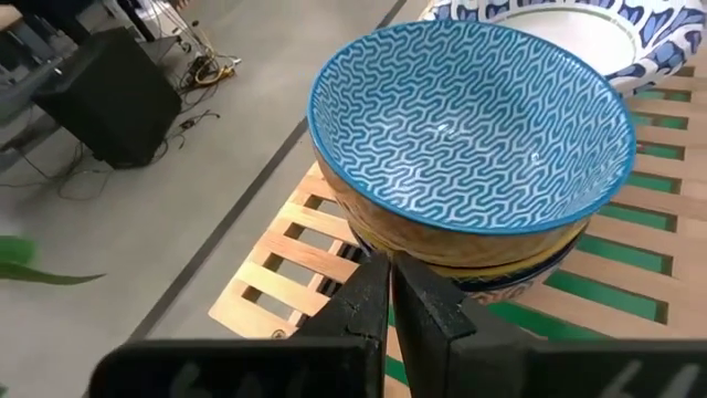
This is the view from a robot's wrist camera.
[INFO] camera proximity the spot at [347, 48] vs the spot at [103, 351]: The spot at [347, 48].
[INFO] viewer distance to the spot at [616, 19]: 27.1 cm.
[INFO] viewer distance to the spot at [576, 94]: 14.4 cm.
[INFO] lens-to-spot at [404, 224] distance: 11.9 cm.
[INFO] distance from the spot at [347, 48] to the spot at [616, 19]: 24.7 cm.
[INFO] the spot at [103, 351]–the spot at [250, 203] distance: 84.4 cm.
